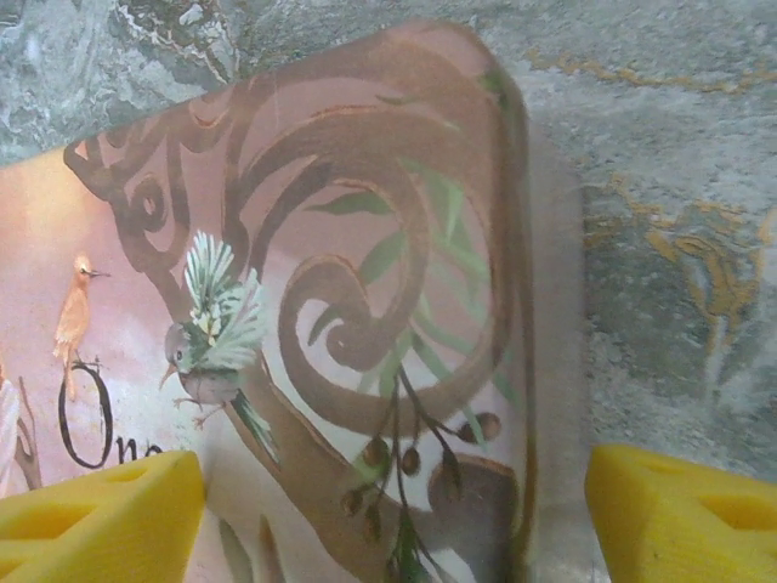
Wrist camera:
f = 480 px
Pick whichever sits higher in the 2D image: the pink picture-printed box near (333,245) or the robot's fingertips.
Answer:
The pink picture-printed box near (333,245).
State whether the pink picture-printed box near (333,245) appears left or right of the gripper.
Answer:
Left.
